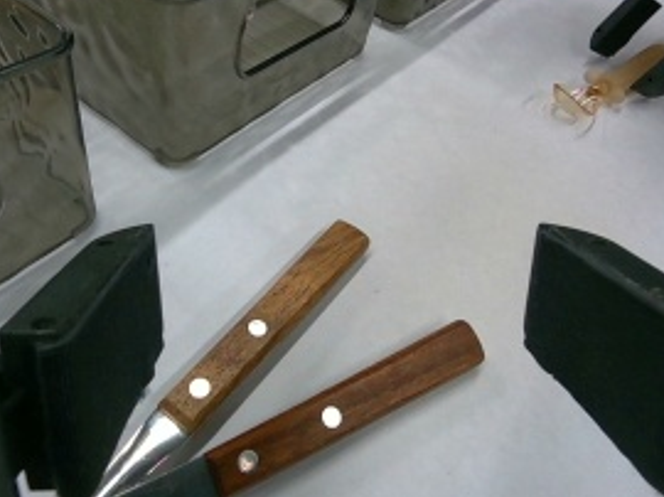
The actual distance between the handle @ (343, 409) and the smoky plastic bin @ (217, 13) is close to fourteen centimetres.
The camera is separated from the smoky plastic bin @ (217, 13) by eighteen centimetres.
